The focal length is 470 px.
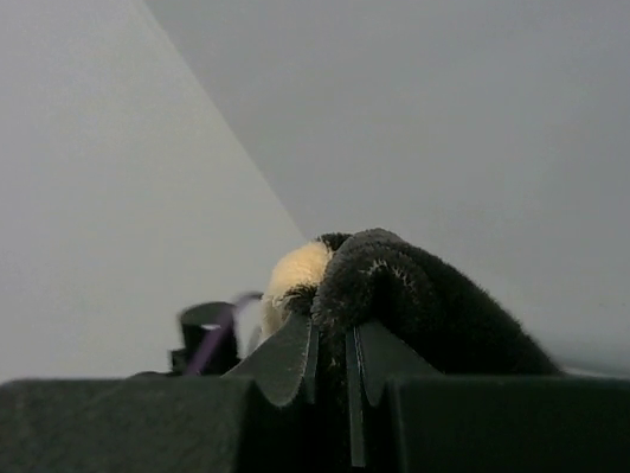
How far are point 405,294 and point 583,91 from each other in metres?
0.50

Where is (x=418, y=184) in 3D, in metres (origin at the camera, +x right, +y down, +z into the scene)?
(0.172, -0.086, 0.762)

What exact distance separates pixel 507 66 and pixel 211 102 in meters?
0.66

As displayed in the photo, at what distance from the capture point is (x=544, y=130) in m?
0.56

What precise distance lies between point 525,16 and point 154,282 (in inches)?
30.65

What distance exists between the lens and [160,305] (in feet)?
3.08

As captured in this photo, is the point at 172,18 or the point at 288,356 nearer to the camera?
the point at 288,356

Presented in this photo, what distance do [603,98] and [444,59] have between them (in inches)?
7.69

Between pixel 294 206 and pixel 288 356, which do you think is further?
pixel 294 206

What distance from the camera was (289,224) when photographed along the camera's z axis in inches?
43.31

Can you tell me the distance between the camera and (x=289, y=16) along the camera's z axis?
2.346 ft

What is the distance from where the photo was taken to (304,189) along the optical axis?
98.5 centimetres

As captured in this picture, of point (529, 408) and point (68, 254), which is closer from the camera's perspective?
point (529, 408)

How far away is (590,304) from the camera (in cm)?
68.5

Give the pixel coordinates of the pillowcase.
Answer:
[417,291]

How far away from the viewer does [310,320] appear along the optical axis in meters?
0.11

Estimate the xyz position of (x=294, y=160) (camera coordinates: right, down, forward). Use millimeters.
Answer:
(-41, -154, 946)

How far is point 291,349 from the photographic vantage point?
93 millimetres
